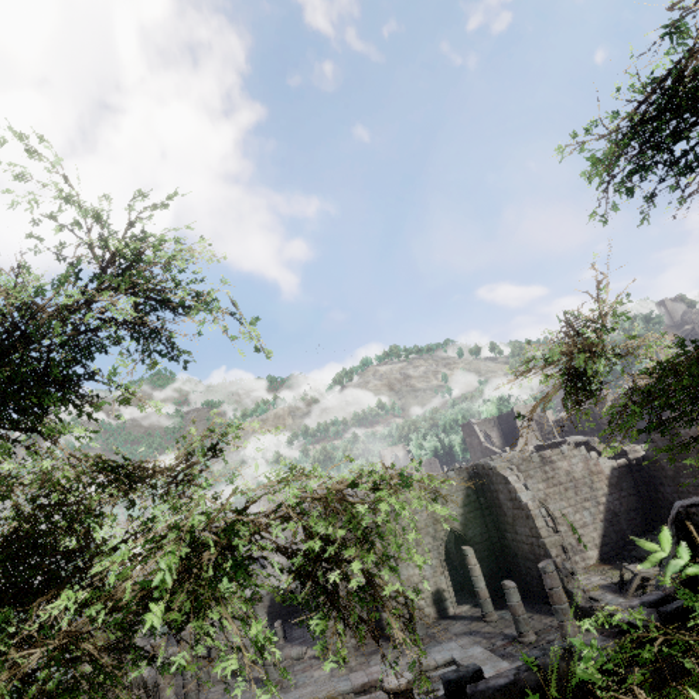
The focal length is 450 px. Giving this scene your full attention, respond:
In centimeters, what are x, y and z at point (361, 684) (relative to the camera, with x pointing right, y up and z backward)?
(45, -1302, -1712)

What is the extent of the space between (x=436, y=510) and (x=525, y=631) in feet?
64.3

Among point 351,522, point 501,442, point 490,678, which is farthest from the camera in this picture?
point 501,442

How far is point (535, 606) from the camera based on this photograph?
21.8 meters

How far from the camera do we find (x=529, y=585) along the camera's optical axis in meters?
22.7

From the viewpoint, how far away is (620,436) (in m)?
35.6

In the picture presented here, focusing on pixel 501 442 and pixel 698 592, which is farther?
pixel 501 442

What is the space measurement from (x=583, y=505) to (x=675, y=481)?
15.5 ft

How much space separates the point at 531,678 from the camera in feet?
19.6

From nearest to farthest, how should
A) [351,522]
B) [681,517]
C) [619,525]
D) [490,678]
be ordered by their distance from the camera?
[351,522] < [490,678] < [681,517] < [619,525]

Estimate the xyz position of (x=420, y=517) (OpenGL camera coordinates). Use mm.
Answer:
(3975, -9482, -25306)

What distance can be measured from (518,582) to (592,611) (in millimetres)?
5735

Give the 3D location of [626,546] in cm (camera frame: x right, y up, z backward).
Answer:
(1566, -1130, -2619)

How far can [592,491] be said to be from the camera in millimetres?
27125

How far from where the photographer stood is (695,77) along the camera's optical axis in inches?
131

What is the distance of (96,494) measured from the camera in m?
6.16

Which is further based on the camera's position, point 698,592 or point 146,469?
point 698,592

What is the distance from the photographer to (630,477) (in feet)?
90.9

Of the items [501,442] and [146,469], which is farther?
[501,442]

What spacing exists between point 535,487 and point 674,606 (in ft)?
71.5

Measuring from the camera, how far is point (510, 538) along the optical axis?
23.6 metres

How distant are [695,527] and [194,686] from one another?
66.8ft

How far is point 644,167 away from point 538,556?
72.7 feet
